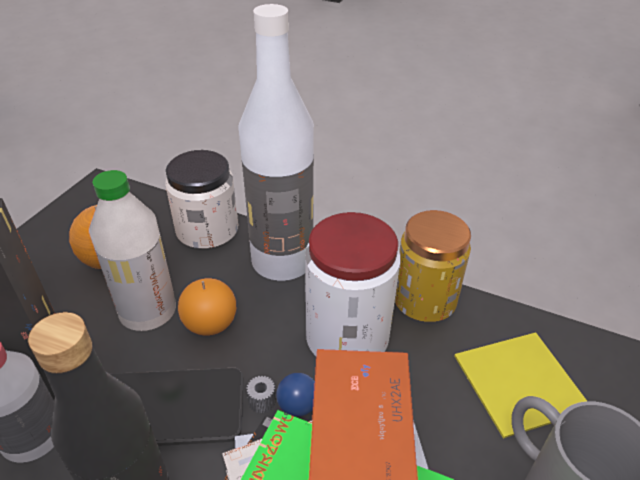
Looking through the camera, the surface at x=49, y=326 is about 32.8 centimeters away.
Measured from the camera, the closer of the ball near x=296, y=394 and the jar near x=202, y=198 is the ball.
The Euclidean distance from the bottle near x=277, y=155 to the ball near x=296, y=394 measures 22.7 centimeters.
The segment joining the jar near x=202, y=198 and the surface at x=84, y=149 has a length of 171.9 centimeters.
